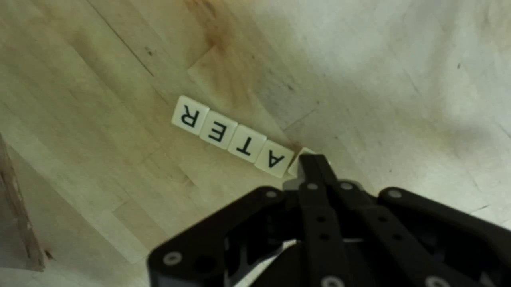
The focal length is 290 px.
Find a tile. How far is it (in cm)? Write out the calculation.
Pixel: (190, 112)
Opposite edges: (175, 108), (204, 122)
Apparent size = sqrt((204 - 175)^2 + (122 - 108)^2) = 32 px
Actual size: about 1.9 cm
Distance = focal length * actual size / apparent size = 290 * 1.9 / 32 = 17.2 cm
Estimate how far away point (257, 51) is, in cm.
15.7
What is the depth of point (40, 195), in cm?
22.0
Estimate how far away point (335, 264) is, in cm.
7.4
